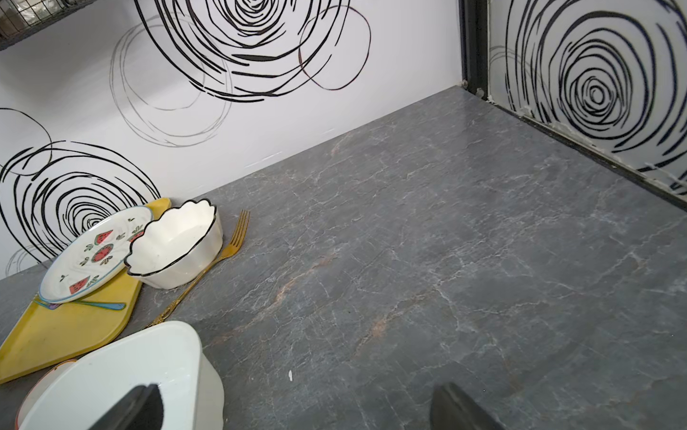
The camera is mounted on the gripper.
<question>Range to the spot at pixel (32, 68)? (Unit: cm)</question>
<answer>about 44.0 cm</answer>
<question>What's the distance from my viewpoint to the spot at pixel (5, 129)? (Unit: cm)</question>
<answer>about 47.0 cm</answer>
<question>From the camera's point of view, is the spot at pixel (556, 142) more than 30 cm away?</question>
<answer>yes</answer>
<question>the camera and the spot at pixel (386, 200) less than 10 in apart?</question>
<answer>no</answer>
